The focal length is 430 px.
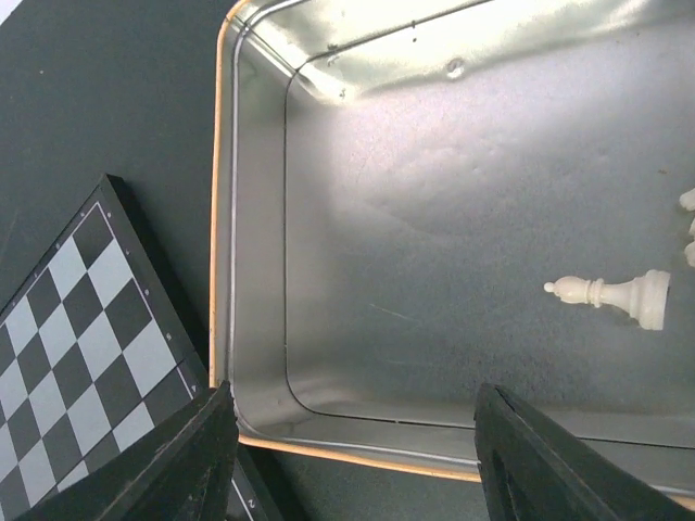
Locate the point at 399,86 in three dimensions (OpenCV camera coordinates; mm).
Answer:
(26, -83, 200)

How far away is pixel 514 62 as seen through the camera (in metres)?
0.177

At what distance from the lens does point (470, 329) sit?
6.84 inches

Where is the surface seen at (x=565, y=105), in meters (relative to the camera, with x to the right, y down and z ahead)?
(0.088, -0.062, 0.166)

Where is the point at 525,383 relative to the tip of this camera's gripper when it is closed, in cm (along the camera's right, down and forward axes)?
(6.7, 1.3, 6.7)

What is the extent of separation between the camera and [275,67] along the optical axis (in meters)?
0.215

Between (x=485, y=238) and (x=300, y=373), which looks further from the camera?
(x=300, y=373)

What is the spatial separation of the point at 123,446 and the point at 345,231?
177 millimetres

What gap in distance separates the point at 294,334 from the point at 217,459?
128mm

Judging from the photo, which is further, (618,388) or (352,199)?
(352,199)

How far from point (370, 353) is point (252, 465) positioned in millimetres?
79

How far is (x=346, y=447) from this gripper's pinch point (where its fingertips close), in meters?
0.057

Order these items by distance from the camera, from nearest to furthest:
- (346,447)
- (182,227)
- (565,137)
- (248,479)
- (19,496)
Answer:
(346,447) → (565,137) → (248,479) → (182,227) → (19,496)

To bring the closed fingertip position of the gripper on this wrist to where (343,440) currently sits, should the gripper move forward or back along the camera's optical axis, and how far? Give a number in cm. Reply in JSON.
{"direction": "forward", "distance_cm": 5.8}

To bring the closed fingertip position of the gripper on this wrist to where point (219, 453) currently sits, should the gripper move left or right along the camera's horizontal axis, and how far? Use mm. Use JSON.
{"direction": "left", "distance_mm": 27}

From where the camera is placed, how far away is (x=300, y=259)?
0.214 meters

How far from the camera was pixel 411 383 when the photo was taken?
18.3 cm

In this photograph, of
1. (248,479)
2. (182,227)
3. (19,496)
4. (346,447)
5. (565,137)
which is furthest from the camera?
(19,496)

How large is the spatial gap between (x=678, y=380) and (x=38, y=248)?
0.400m

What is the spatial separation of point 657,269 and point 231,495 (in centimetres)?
20.4

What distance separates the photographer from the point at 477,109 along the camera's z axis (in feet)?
0.597

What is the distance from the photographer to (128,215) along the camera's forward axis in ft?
0.863

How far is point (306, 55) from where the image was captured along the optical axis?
21.6 centimetres

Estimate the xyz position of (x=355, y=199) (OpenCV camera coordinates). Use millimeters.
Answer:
(6, -30, 204)

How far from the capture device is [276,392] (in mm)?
198

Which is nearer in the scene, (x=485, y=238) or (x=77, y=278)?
(x=485, y=238)

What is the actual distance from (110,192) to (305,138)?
141 mm
